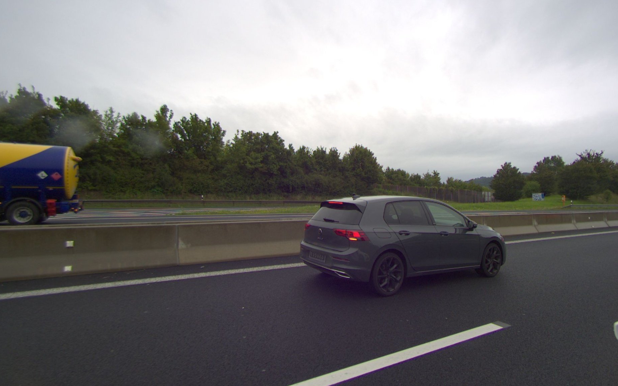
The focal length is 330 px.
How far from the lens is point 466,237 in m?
5.87

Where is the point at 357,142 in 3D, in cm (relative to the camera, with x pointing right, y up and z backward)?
(1013, 1005, -6848)

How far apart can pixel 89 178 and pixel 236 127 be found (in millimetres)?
40502

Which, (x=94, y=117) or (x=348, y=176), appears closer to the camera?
(x=94, y=117)

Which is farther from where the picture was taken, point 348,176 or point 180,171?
point 348,176

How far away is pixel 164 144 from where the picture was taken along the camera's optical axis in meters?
42.4

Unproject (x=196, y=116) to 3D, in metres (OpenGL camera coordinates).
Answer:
(-15.90, 10.41, -46.62)

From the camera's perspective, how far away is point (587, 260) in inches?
301

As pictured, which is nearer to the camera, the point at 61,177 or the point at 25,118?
the point at 61,177

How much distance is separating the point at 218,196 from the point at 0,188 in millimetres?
31811

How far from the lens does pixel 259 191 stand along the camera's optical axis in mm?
50649

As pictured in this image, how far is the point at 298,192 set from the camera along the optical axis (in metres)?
56.3

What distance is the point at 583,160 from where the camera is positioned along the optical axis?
60786 mm

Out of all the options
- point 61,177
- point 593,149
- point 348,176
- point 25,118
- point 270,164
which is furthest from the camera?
point 593,149

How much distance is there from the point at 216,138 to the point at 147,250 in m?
44.5

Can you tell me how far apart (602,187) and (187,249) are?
9170 centimetres

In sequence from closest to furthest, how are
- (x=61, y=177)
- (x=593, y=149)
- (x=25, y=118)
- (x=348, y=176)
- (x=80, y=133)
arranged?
1. (x=61, y=177)
2. (x=25, y=118)
3. (x=80, y=133)
4. (x=348, y=176)
5. (x=593, y=149)

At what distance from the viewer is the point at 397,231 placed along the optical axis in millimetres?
5060

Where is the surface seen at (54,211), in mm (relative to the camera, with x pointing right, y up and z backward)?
(-11842, -810, -15381)

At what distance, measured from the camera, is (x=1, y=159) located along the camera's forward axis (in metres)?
13.1

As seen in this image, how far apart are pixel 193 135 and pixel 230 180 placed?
7.68 m

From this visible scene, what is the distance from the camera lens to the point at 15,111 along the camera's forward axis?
109 ft

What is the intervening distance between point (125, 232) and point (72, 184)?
1051 cm
